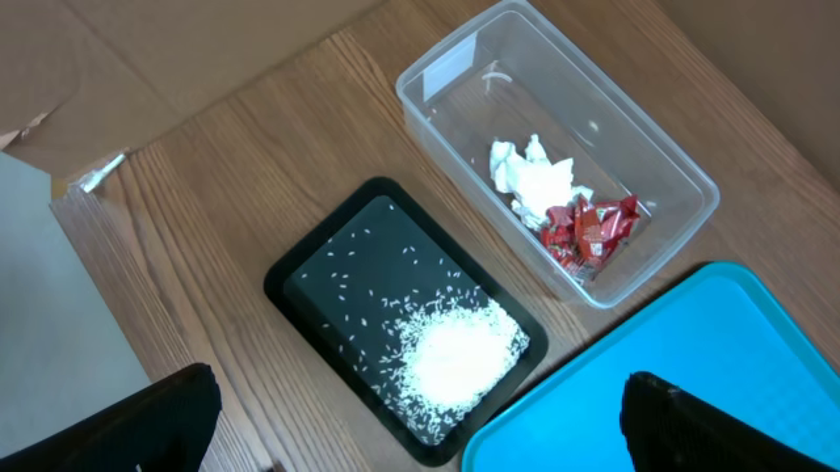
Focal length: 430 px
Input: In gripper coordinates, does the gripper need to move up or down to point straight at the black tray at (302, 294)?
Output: down
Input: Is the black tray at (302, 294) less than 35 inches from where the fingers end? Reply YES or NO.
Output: YES
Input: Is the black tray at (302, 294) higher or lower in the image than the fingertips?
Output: higher
